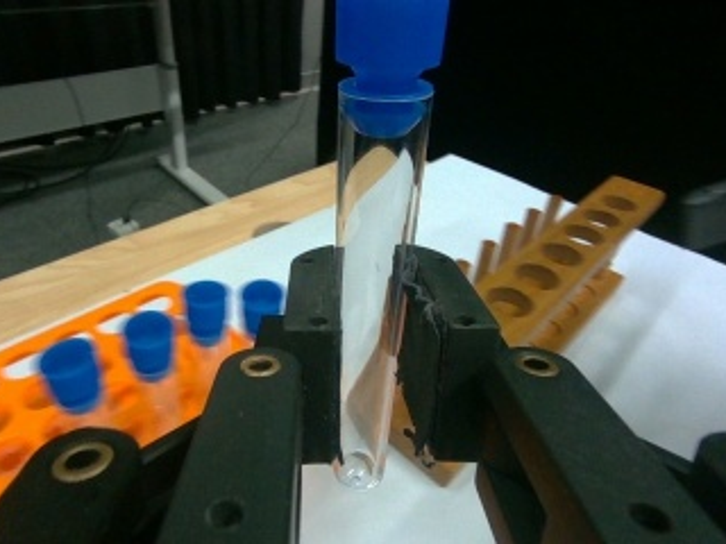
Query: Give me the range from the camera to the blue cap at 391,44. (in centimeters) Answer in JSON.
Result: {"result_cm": 6.0}
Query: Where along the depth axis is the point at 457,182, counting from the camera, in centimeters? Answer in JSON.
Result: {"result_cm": 53.2}
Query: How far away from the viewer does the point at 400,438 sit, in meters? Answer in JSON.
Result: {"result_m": 0.256}
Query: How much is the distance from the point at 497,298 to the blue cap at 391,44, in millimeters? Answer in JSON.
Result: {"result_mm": 199}
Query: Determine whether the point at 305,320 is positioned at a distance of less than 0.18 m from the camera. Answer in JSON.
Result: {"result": true}
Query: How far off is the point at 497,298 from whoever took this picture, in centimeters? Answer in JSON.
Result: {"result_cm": 24.6}
